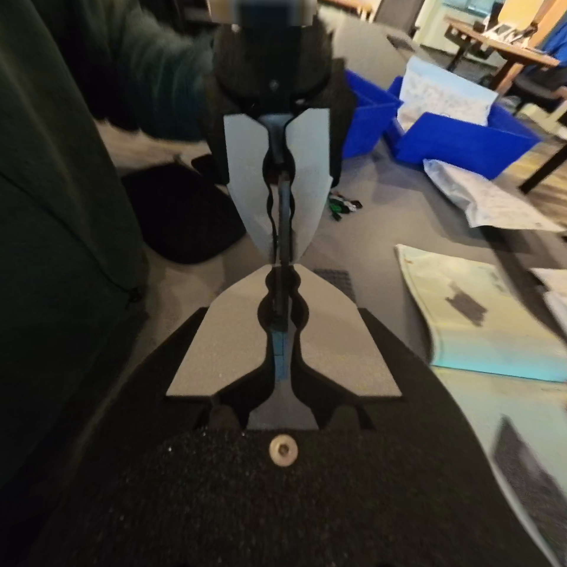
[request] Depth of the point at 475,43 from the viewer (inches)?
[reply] 93.3
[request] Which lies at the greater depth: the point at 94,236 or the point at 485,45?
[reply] point at 485,45
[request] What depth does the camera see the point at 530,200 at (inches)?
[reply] 88.8
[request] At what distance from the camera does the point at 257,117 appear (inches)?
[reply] 6.0
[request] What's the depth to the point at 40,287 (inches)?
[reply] 5.9
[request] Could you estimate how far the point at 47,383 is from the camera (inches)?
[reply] 6.1
